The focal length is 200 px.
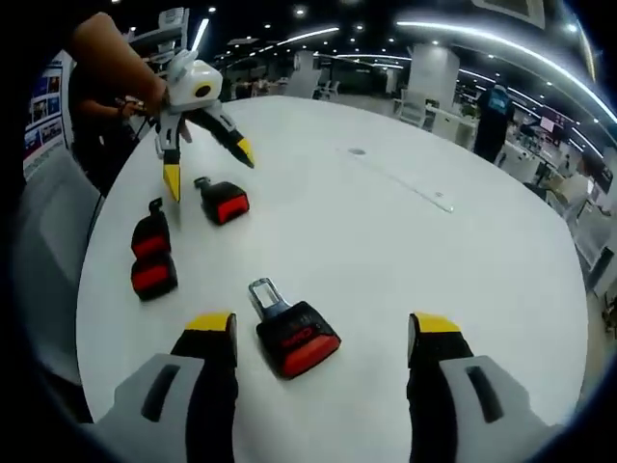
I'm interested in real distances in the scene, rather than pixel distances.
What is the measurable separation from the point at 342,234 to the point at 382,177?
19.1cm

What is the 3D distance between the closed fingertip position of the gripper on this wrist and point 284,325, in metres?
0.03

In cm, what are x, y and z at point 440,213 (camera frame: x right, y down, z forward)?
(20.5, -2.5, 28.9)

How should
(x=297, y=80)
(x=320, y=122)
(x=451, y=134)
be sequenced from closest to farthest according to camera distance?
(x=320, y=122) → (x=297, y=80) → (x=451, y=134)

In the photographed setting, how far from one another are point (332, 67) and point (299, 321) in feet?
19.27

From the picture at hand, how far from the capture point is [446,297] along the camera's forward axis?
0.17 meters

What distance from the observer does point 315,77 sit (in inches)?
53.47

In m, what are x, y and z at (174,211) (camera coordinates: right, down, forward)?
(-0.222, -0.027, 0.269)

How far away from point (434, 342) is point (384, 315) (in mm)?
104

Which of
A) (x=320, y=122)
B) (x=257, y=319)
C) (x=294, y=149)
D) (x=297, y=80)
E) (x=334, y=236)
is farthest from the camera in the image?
(x=297, y=80)

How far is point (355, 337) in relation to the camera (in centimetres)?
14.8

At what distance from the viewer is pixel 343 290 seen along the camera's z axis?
0.602ft

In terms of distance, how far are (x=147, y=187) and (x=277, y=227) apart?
355 mm

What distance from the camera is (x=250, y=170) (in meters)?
0.38

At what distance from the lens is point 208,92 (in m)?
0.20

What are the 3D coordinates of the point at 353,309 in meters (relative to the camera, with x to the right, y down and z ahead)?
(0.034, 0.071, 0.169)

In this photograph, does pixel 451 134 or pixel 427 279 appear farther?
pixel 451 134

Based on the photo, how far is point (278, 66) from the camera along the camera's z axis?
4.12m

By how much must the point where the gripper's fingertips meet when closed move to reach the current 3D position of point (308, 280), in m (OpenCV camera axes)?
(-0.010, -0.012, 0.066)

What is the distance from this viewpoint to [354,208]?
28.6 centimetres

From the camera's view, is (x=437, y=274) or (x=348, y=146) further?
(x=348, y=146)

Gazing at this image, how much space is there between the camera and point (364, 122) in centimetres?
78.5

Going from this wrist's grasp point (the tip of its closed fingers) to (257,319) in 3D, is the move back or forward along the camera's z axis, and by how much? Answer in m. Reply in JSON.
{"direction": "forward", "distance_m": 0.032}

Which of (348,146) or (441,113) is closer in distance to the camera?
(348,146)

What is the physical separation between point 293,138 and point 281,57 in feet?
18.19

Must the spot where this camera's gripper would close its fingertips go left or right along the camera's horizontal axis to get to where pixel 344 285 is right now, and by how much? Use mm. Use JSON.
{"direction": "right", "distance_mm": 24}

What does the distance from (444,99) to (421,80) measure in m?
0.66
